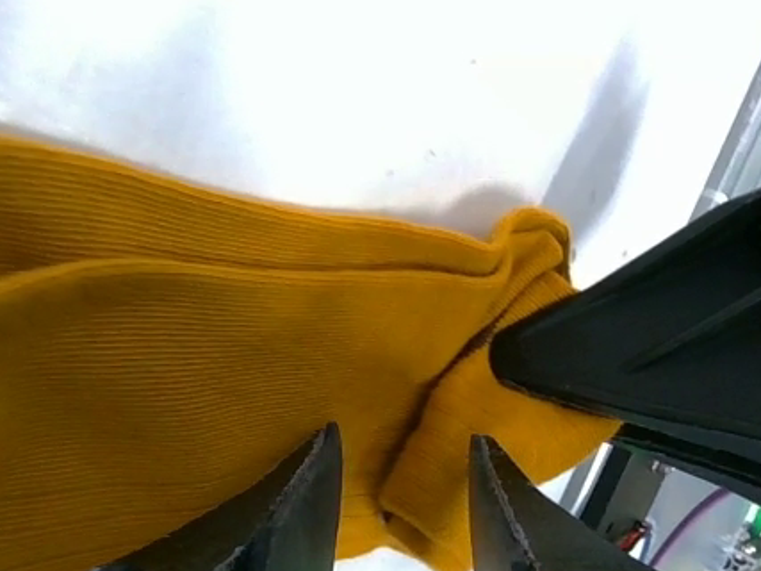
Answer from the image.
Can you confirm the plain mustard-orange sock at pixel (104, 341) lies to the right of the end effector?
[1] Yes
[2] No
[2] No
